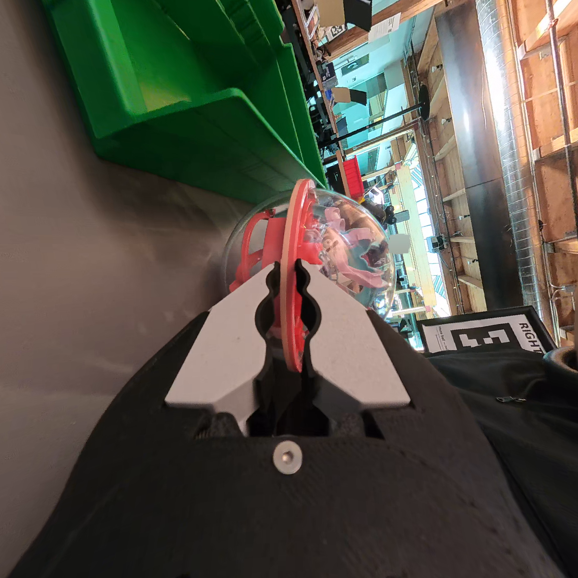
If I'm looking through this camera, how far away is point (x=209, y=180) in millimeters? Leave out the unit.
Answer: 221
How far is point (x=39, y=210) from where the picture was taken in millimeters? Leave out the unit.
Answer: 117
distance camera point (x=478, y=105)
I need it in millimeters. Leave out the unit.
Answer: 3476
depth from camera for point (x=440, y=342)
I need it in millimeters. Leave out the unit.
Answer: 774
